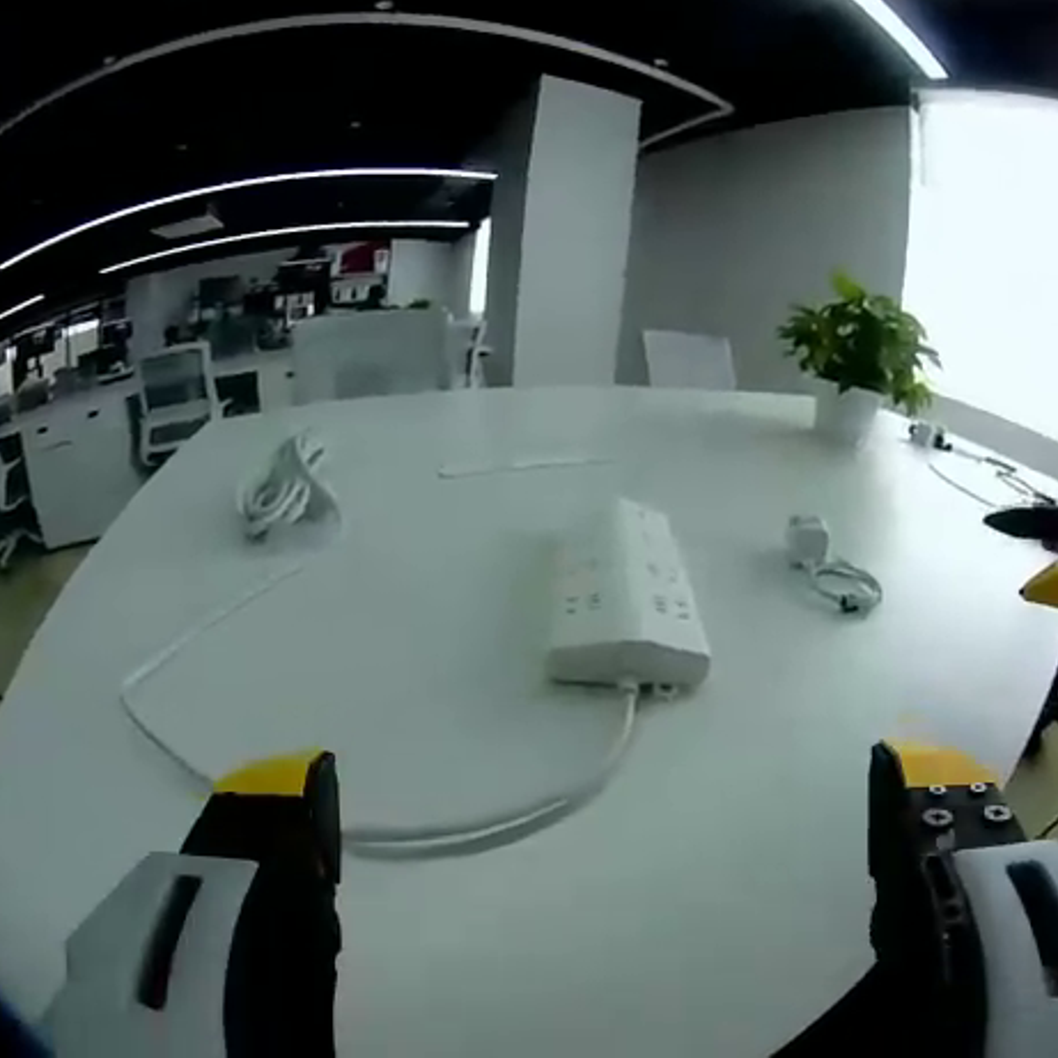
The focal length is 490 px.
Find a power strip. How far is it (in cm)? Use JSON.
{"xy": [625, 611], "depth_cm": 27.6}
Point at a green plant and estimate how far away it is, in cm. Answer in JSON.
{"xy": [859, 340], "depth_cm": 80.2}
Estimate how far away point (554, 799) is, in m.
0.193
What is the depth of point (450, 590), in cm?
33.9
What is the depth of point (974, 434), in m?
1.654
